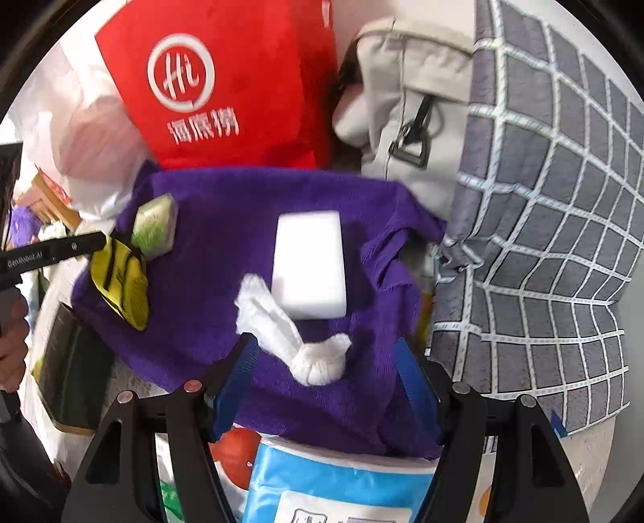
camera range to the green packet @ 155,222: 8.8 inches
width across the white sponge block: 1.9 inches
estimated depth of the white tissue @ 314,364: 5.6 inches
